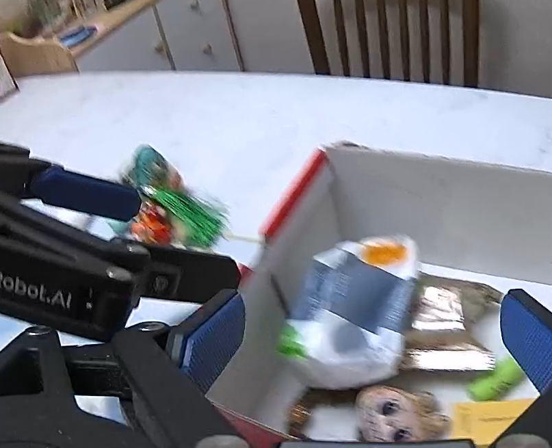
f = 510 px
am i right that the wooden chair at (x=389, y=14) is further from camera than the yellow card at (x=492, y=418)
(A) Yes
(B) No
A

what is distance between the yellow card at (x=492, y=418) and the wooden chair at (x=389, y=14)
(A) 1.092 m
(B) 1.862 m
A

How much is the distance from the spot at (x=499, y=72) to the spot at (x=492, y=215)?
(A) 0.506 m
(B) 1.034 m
B

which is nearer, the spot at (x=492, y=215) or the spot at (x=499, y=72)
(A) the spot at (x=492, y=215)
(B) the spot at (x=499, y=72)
A

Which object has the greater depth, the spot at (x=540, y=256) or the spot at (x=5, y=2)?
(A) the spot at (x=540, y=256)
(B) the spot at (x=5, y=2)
B

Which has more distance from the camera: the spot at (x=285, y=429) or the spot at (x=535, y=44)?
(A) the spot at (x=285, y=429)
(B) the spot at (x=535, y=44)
B

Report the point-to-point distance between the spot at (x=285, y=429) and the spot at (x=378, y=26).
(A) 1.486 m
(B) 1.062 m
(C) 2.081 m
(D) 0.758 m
B

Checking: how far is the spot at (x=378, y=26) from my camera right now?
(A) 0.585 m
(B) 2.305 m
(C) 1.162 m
C

